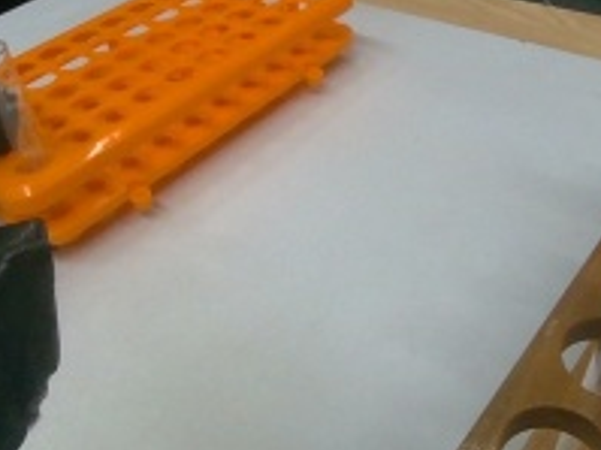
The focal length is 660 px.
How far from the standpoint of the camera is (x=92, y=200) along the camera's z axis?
0.316m

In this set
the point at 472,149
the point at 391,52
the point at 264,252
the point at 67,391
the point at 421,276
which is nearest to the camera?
the point at 67,391

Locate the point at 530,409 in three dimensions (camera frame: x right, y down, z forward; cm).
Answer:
(4.9, 3.9, 14.0)

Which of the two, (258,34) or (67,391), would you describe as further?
(258,34)

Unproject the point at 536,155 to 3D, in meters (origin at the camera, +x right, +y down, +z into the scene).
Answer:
(0.121, -0.036, 0.335)

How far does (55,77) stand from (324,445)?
0.815 ft

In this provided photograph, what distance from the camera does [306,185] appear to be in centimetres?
33.9

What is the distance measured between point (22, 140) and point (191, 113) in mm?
96

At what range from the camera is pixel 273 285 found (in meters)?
0.291

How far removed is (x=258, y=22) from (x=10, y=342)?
1.093 ft

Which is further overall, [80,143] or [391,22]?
[391,22]

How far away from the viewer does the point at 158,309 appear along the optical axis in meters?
0.288

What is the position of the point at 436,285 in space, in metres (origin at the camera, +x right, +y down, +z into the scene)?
(0.058, 0.026, 0.280)

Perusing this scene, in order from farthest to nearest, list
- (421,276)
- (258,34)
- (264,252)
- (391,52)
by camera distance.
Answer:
1. (391,52)
2. (258,34)
3. (264,252)
4. (421,276)

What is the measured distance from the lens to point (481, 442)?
13.6cm

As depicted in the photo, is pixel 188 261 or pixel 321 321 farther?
pixel 188 261

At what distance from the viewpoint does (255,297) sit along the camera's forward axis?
28.7cm

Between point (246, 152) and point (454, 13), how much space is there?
0.237 m

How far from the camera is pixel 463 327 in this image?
262 millimetres

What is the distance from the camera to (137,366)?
267mm

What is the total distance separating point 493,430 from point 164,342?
167 millimetres

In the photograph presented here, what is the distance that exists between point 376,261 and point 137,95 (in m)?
0.150

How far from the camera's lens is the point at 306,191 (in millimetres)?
335
